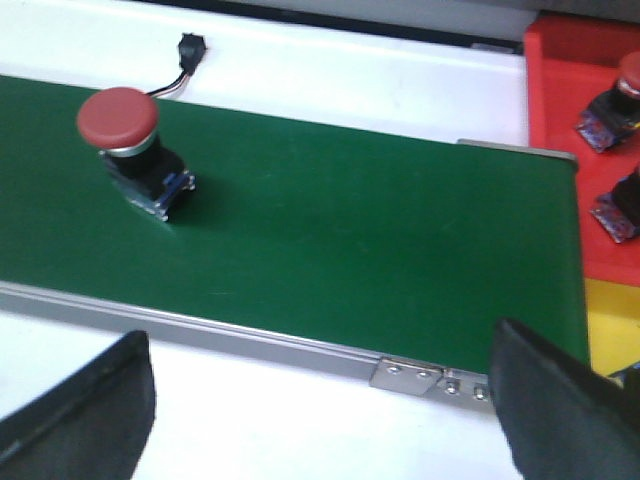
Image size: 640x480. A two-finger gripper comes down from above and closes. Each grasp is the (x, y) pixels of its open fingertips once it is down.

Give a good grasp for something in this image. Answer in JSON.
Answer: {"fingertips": [[80, 173], [188, 128]]}

